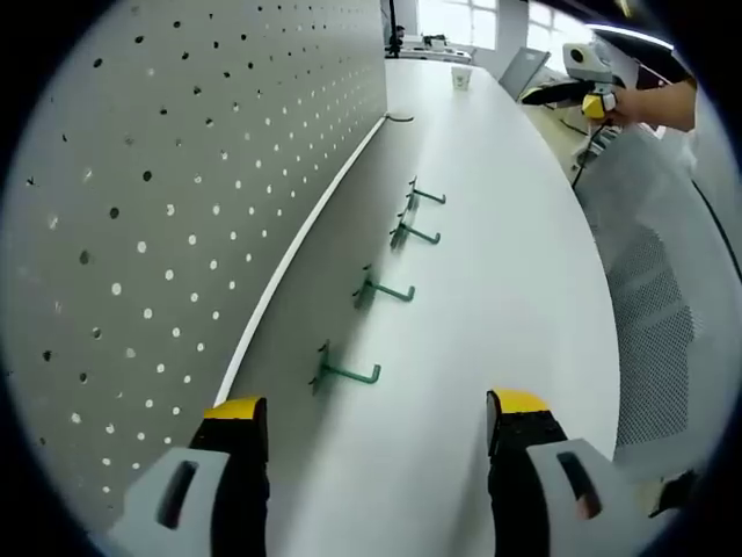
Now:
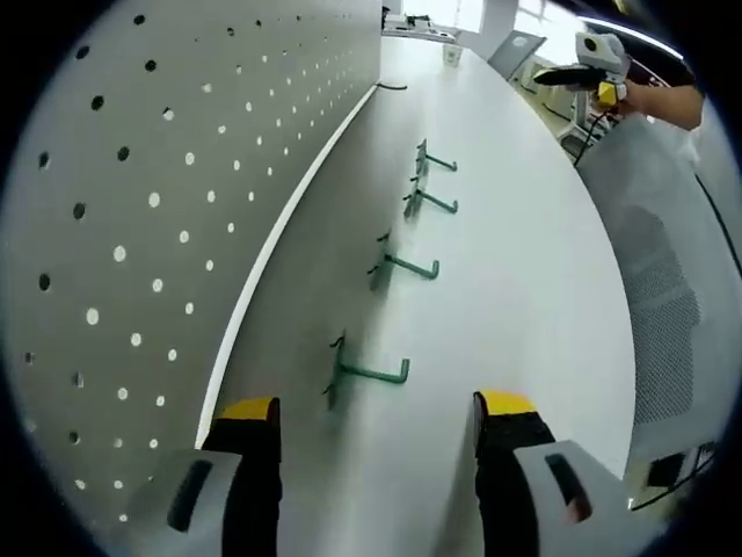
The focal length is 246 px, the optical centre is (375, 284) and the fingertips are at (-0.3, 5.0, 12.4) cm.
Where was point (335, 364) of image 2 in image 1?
[320, 364]
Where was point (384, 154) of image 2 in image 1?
[382, 190]
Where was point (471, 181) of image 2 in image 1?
[461, 211]
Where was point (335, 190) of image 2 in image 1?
[336, 225]
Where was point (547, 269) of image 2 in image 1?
[526, 291]
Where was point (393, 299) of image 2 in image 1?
[374, 317]
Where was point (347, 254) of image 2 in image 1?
[339, 277]
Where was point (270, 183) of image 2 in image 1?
[280, 222]
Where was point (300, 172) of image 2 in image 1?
[307, 211]
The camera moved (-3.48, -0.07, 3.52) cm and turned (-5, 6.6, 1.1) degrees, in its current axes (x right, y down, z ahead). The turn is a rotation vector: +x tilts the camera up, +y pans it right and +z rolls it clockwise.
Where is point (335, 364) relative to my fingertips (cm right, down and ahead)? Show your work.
Same point in image 1: (320, 364)
Lens distortion: small
Without the rotation = (320, 364) rotated by (5, -6.6, -1.1) degrees = (292, 344)
Disparity in x = 292 − 335 = -43 px
Pixels from centre = 292 − 375 = -83 px
Depth = (focal length × move right − pixels from centre × move ahead) / disparity = (246 × (-3.48) − (-83) × 3.52) / (-43) = (-856.08 − (-292.16)) / (-43) = -563.92 / (-43) = 13.1 cm
Right of the camera ≈ -2.2 cm
Down from the camera ≈ 4.5 cm
From the fingertips = (right, down, depth) − fingertips = (-2.2, 4.5, 13.1) − (-0.3, 5.0, 12.4) = (-1.9, -0.5, 0.7) cm
Between the fingers? maybe
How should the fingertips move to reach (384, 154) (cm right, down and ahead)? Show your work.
Same point in image 1: (382, 190)
Lens distortion: small
Without the rotation = (382, 190) rotated by (5, -6.6, -1.1) degrees = (351, 164)
Disparity in x = 351 − 384 = -33 px
Pixels from centre = 351 − 375 = -24 px
Depth = (focal length × move right − pixels from centre × move ahead) / disparity = (246 × (-3.48) − (-24) × 3.52) / (-33) = (-856.08 − (-84.48)) / (-33) = -771.6 / (-33) = 23.4 cm
Right of the camera ≈ 1.0 cm
Down from the camera ≈ -13.6 cm
From the fingertips = (right, down, depth) − fingertips = (1.0, -13.6, 23.4) − (-0.3, 5.0, 12.4) = (1.3, -18.6, 11.0) cm
Between the fingers? no
